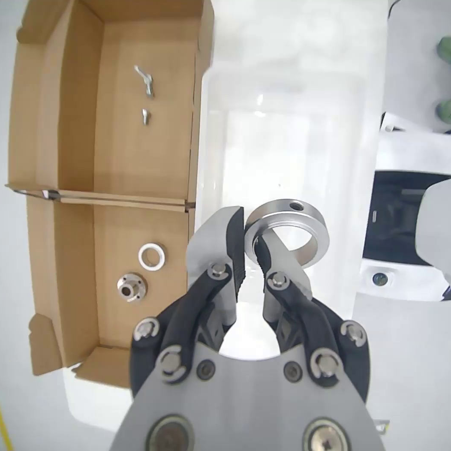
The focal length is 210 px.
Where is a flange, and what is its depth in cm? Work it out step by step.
Pixel: (131, 289)
Endpoints: (121, 276), (142, 298)
Apparent size = √((142 − 121)² + (298 − 276)²) = 30 px
Real size ≈ 5.7 cm
Depth = focal length × real size ÷ apparent size = 210 × 5.7 ÷ 30 = 39.9 cm
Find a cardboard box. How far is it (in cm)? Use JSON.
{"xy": [118, 148], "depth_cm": 35.5}
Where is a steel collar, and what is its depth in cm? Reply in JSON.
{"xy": [277, 214], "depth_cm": 11.7}
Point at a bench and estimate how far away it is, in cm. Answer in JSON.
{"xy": [295, 37], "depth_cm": 31.5}
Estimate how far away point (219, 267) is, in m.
0.090
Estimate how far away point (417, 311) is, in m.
1.119
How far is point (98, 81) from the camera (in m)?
0.342
